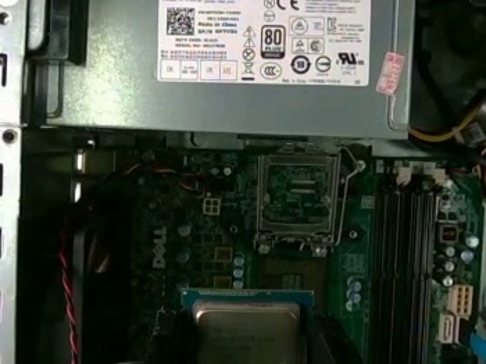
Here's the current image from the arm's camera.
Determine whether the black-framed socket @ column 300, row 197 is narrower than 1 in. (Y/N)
N.
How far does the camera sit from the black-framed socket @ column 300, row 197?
34.4 cm.
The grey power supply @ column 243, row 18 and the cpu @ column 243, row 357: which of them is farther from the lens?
The grey power supply.
